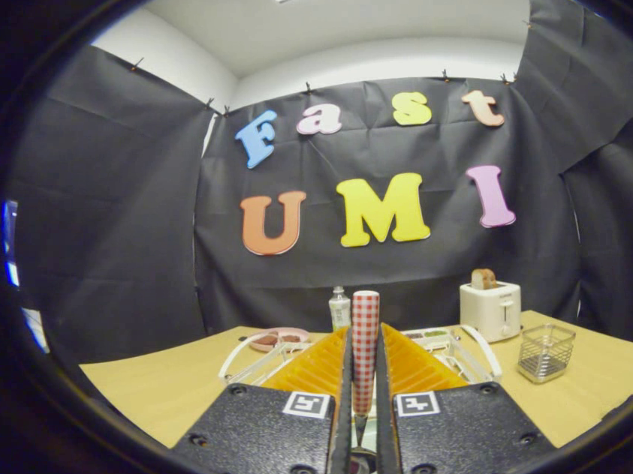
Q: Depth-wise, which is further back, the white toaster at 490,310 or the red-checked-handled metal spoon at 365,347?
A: The white toaster
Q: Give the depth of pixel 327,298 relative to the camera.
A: 89.9 cm
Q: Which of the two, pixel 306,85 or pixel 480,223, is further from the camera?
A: Pixel 306,85
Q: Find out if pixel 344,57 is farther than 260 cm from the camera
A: Nope
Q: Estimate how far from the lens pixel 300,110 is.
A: 112.1 cm
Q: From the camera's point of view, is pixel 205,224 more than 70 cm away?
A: Yep
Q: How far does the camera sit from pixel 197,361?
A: 50.8 cm
